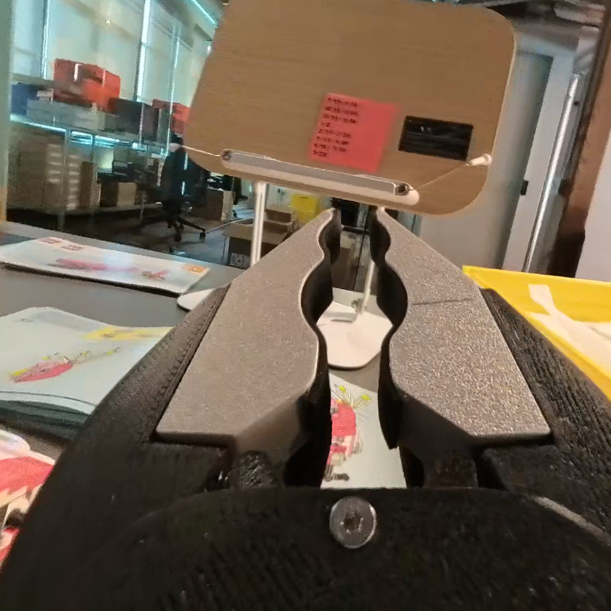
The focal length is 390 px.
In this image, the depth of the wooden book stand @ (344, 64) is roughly 396 mm.
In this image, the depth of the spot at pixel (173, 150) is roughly 3661 mm.
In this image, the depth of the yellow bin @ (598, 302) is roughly 376 mm.
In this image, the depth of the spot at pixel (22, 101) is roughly 3208 mm.
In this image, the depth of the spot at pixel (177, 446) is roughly 71 mm.
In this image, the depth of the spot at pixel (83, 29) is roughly 4067 mm.
